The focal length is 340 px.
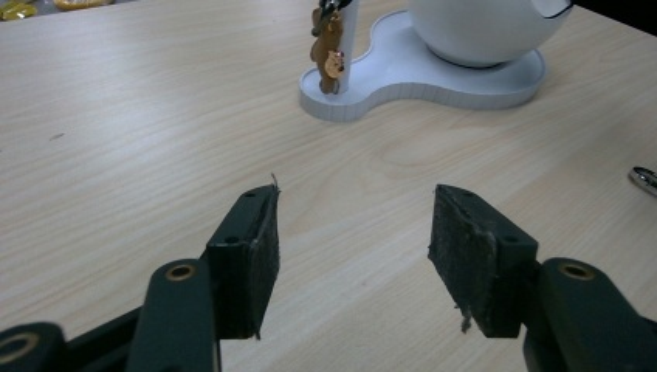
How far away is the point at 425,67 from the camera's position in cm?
29.6

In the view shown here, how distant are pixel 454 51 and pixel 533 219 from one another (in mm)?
152

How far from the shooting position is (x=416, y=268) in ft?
0.602

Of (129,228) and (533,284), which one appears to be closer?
(533,284)

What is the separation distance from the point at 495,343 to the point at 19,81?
1.235ft

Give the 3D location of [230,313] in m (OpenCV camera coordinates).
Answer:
(-0.021, 0.028, 0.073)

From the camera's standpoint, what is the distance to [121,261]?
17.4 centimetres

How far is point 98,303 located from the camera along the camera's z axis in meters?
0.159

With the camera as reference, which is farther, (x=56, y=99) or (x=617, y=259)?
(x=56, y=99)

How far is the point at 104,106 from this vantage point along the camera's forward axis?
25.3cm

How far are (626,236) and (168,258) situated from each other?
0.274m

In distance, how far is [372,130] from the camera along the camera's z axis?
0.256 meters

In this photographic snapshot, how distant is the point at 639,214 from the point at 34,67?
18.54 inches

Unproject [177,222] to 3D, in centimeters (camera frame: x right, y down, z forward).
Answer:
(-8.6, 2.1, 19.2)

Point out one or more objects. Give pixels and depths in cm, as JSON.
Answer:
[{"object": "small brown bear charm", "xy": [330, 48], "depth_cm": 22.3}]

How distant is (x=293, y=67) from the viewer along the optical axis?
1.006ft

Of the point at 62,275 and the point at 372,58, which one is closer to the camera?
the point at 62,275

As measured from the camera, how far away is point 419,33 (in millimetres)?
295
